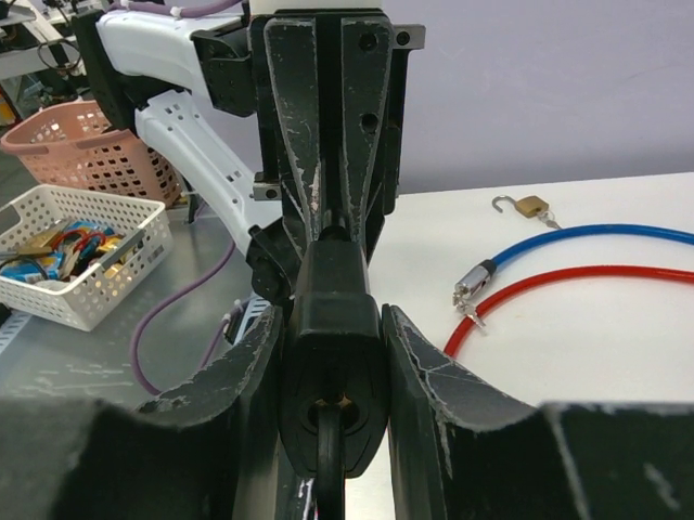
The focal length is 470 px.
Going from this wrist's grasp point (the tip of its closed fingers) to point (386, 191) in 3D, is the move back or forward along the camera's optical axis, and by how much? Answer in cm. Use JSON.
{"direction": "forward", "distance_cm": 9.7}

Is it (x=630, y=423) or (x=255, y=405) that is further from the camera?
(x=255, y=405)

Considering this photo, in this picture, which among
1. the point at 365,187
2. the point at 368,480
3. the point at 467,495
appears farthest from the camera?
the point at 368,480

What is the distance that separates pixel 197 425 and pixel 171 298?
2.027 ft

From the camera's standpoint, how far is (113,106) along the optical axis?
49.4 cm

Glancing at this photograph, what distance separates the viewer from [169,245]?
74.1cm

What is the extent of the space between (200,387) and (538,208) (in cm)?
66.8

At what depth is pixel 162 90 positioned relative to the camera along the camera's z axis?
504 millimetres

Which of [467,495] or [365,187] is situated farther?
[365,187]

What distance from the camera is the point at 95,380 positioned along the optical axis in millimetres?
559

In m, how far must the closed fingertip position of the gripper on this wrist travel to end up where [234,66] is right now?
0.23

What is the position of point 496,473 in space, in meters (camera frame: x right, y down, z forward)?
(0.017, 0.024, 0.053)

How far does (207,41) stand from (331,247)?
25.3cm

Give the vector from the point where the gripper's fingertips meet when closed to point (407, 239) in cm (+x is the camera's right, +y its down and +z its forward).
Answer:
(9.0, -4.6, 53.2)

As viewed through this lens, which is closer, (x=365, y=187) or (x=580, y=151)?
(x=365, y=187)

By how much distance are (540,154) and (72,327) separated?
744 millimetres

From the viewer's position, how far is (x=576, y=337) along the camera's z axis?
1.645 feet

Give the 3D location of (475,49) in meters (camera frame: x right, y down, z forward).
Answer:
(0.180, -0.295, 0.656)

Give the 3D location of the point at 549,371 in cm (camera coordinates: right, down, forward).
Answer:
(20.5, 11.2, 47.4)

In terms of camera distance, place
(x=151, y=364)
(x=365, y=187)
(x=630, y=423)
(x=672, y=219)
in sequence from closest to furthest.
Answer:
(x=630, y=423) → (x=365, y=187) → (x=151, y=364) → (x=672, y=219)

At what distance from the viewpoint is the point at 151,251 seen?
0.70m

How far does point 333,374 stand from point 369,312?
0.02m

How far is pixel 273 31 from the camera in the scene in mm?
190

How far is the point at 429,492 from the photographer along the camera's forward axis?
7.6cm

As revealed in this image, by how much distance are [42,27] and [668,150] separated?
0.96 m

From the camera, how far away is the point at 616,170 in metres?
0.75

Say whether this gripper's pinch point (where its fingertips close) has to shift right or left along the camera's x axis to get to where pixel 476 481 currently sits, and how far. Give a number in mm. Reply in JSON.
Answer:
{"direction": "right", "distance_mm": 19}
